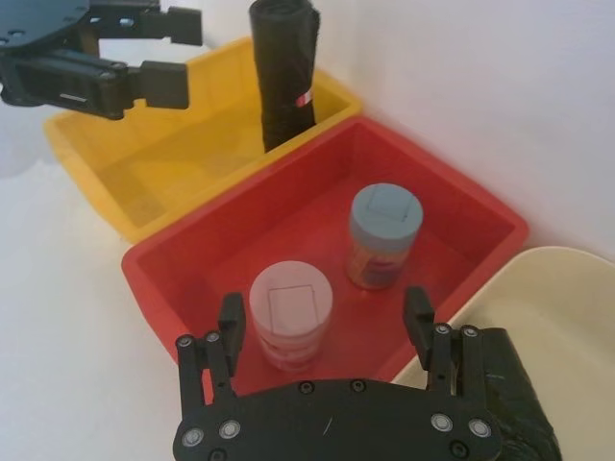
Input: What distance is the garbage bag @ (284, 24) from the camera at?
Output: 10.4 inches
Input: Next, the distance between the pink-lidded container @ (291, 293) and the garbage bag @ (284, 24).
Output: 7.4 inches
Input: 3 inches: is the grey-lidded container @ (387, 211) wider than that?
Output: no
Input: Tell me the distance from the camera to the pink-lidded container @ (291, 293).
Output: 8.8 inches
